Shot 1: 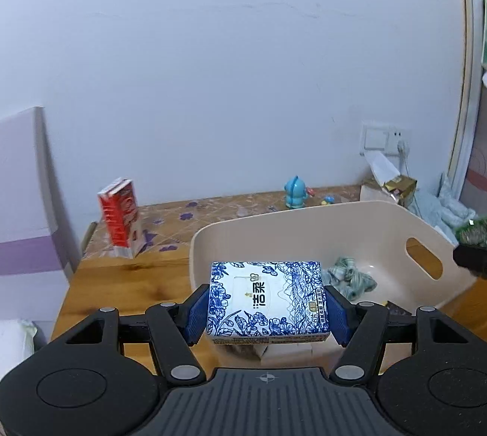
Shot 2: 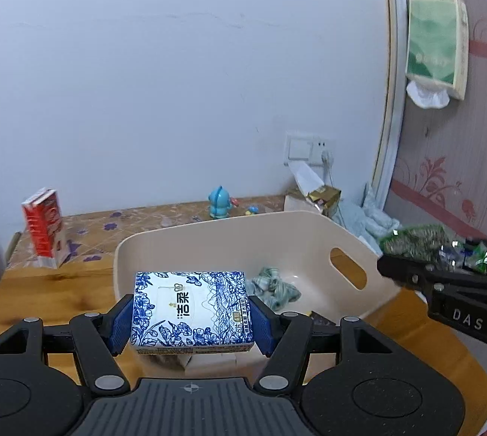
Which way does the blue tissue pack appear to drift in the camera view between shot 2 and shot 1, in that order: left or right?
Right.

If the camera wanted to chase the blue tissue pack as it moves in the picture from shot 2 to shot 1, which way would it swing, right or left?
Right.

